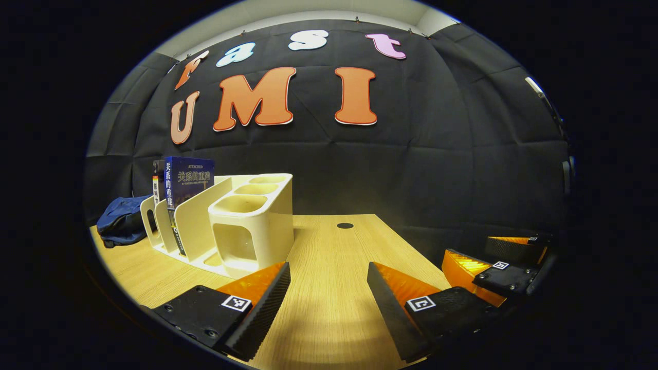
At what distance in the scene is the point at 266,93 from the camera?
21.82 inches

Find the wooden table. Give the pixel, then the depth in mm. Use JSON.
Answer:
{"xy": [329, 288], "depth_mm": 248}

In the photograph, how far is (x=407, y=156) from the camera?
1.957 ft

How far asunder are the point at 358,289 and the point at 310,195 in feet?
1.555

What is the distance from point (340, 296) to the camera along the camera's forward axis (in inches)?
8.85

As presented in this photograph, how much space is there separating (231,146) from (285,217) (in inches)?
19.66

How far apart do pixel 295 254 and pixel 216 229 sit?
209mm

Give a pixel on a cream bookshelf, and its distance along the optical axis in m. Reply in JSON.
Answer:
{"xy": [241, 221], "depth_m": 0.220}

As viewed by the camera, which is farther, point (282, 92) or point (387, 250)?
point (282, 92)

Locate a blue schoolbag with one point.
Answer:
(121,221)

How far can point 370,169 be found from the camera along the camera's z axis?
64.4 cm

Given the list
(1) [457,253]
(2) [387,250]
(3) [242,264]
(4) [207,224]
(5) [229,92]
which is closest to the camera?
(1) [457,253]

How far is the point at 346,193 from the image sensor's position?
66.4cm

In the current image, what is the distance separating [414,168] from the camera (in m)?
0.597

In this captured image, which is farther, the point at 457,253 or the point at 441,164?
the point at 441,164

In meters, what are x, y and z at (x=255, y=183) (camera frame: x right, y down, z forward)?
(-0.186, -0.018, 0.397)

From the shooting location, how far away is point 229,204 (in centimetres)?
28.5

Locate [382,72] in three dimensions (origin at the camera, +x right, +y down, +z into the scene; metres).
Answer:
(0.247, -0.591, 0.527)

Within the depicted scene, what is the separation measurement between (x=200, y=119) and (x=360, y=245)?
0.935 meters

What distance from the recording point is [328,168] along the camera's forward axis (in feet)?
2.100
